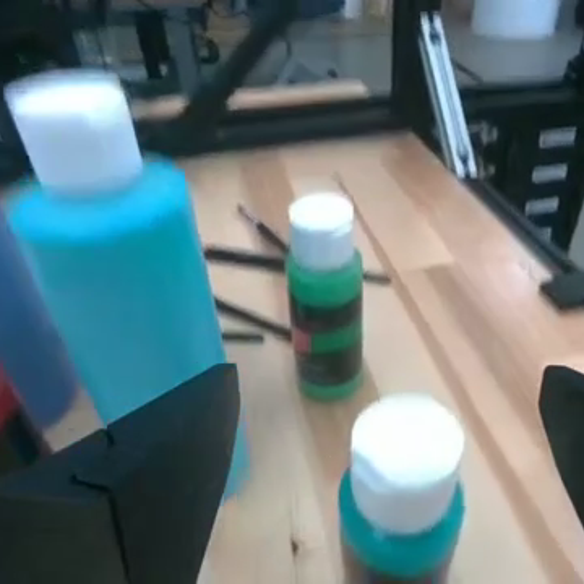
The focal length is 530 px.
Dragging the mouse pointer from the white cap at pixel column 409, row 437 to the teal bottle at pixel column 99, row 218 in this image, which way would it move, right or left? left
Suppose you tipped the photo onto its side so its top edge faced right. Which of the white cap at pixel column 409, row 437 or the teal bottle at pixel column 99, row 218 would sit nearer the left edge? the white cap
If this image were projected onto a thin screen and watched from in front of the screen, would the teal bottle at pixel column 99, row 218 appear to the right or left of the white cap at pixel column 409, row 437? left
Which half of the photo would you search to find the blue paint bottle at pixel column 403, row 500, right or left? right
